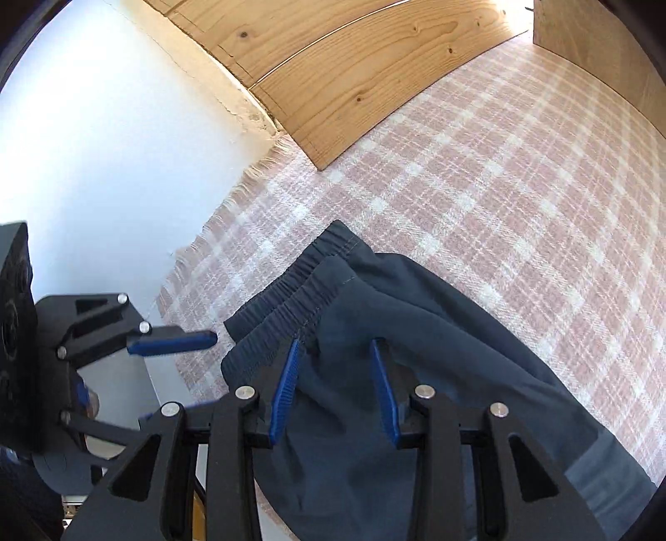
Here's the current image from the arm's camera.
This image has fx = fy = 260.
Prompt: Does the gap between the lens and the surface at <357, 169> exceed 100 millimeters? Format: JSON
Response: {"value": true}

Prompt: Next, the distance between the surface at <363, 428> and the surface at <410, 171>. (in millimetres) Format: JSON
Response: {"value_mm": 224}

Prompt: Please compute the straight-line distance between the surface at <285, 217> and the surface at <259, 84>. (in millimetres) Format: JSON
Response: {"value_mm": 136}

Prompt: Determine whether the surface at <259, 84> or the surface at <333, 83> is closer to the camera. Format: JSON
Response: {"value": "surface at <259, 84>"}

